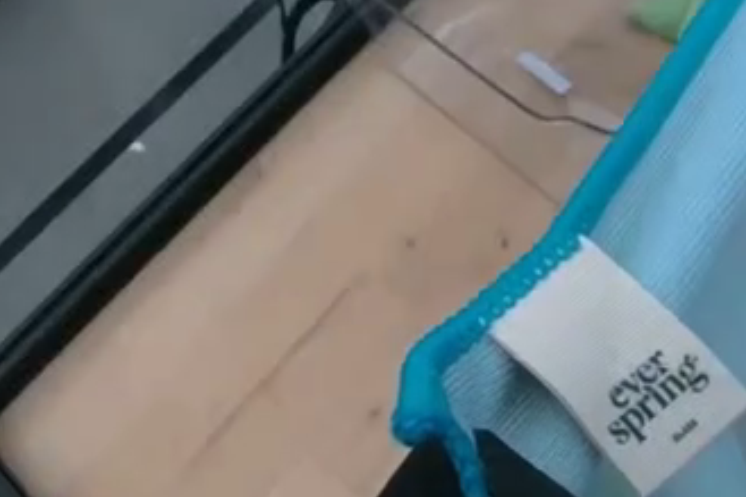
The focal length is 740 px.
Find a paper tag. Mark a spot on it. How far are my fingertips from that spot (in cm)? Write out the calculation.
Where the fingertips would meet: pixel (461, 469), depth ~ 11.0 cm
Paper tag: pixel (631, 371), depth ~ 11.1 cm
Ahead = object depth - fingertip depth = 11.1 - 11.0 = 0.1 cm
Right of the fingertips ~ 2.6 cm
Down from the fingertips ~ -1.5 cm
Total distance = sqrt(ahead**2 + right**2 + down**2) = sqrt(0.1**2 + 2.6**2 + (-1.5)**2) = 3.0 cm
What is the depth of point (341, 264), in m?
0.41
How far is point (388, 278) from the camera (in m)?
0.39
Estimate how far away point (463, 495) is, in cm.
8.4
